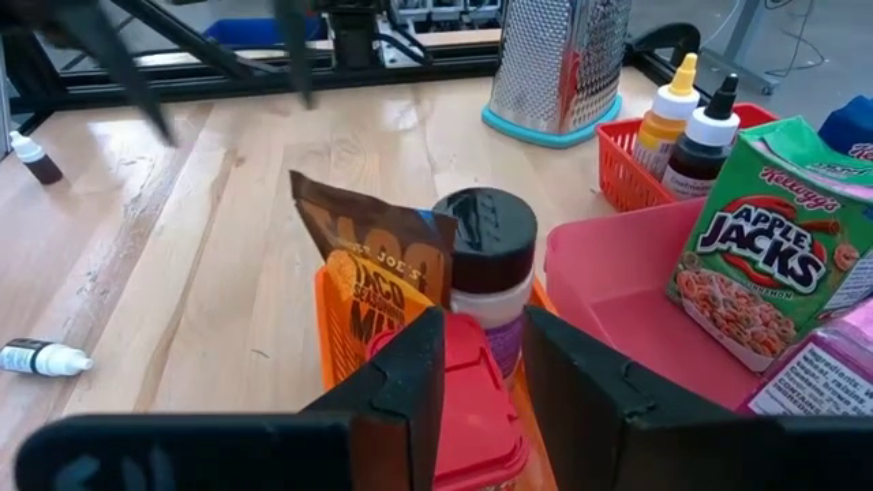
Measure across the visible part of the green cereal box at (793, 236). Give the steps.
True span ≈ 11.6 cm
Endpoints: (736, 353), (835, 151)
Span in the image = √((835 - 736)² + (353 - 151)²) = 225 px
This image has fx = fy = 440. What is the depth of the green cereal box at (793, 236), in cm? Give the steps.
Distance from the camera = focal length × true span / span in the image = 440 × 11.6 / 225 = 22.7 cm
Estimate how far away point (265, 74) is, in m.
0.526
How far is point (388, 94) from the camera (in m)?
0.533
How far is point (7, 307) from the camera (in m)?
0.297
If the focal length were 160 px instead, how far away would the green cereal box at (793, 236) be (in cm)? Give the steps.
Distance from the camera = focal length × true span / span in the image = 160 × 11.6 / 225 = 8.2 cm
